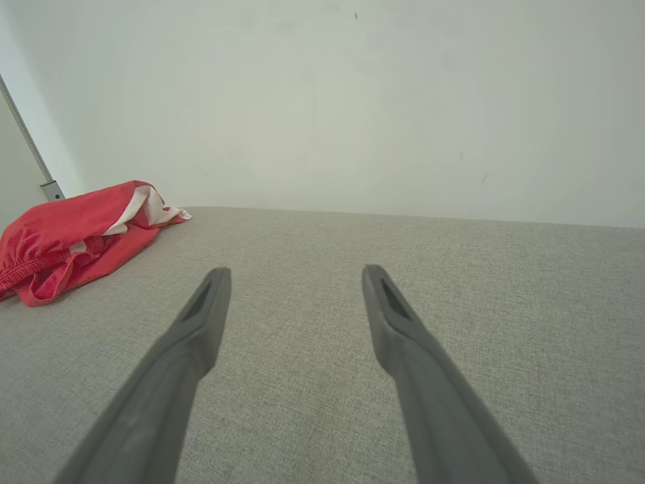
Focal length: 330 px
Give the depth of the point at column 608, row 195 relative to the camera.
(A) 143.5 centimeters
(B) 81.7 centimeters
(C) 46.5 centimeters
C
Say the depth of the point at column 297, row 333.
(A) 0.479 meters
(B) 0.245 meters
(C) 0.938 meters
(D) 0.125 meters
B
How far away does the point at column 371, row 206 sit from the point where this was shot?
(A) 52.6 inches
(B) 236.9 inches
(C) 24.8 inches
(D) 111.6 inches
C
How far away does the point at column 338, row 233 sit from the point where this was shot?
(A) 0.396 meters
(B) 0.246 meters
A
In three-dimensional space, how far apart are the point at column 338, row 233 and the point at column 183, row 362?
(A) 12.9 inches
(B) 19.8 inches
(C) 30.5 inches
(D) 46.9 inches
A
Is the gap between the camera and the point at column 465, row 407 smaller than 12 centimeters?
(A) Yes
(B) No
A
